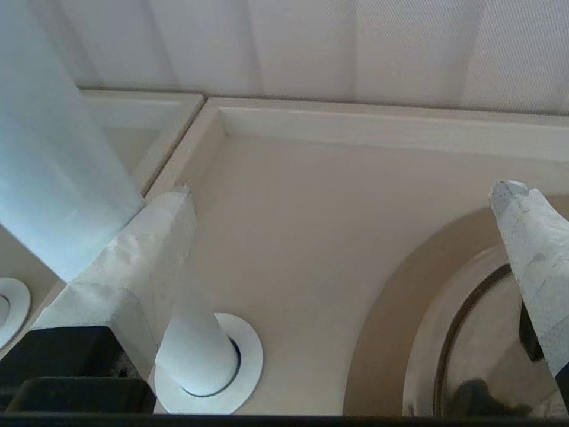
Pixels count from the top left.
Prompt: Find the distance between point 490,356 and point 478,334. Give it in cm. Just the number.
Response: 1.3

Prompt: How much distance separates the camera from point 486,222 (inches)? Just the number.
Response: 10.2

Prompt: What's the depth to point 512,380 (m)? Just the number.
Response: 0.193

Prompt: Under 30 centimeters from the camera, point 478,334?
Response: yes

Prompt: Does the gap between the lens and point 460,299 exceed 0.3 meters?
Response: no

